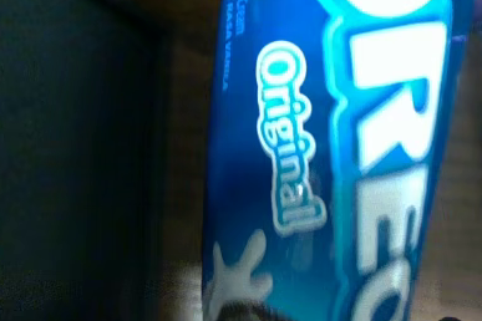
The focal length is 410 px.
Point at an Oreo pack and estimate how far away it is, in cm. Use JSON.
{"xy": [339, 50], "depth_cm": 6.3}
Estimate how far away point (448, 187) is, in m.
0.10
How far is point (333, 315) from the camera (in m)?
0.07
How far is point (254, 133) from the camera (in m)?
0.07
